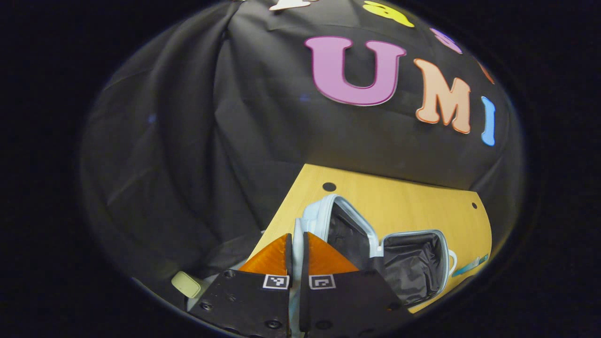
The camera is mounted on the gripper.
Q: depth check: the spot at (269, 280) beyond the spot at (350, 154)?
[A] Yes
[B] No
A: B
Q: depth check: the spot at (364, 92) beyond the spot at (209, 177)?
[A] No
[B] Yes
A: A
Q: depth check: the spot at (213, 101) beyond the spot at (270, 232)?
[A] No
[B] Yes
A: B
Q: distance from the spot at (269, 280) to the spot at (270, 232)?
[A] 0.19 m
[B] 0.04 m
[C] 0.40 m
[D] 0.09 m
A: C
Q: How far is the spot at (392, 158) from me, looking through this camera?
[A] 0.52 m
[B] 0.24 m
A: A
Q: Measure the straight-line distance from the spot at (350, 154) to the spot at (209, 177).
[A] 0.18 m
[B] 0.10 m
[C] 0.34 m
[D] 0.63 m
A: D
